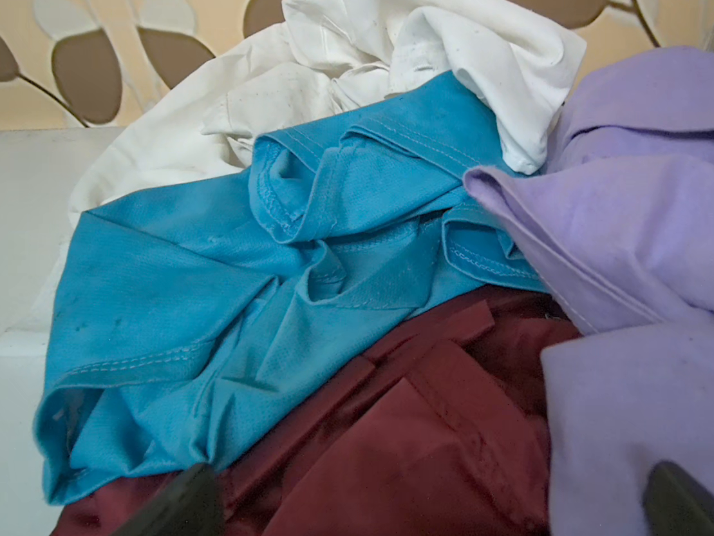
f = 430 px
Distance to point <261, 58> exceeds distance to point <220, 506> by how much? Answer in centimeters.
about 27.7cm

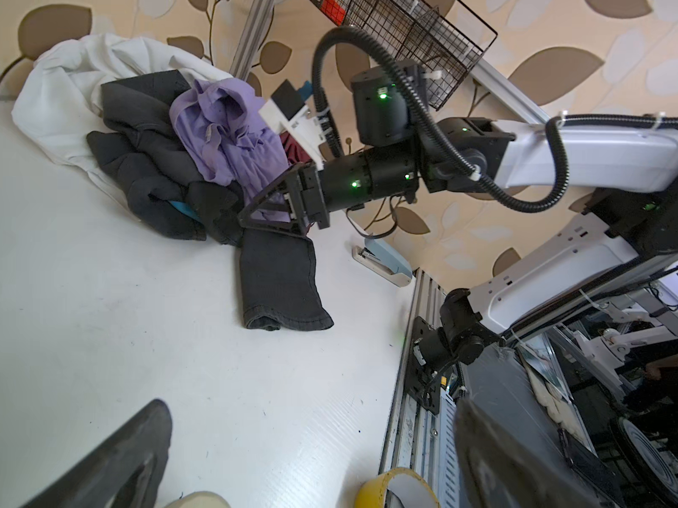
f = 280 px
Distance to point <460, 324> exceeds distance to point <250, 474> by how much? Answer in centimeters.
about 21.2cm

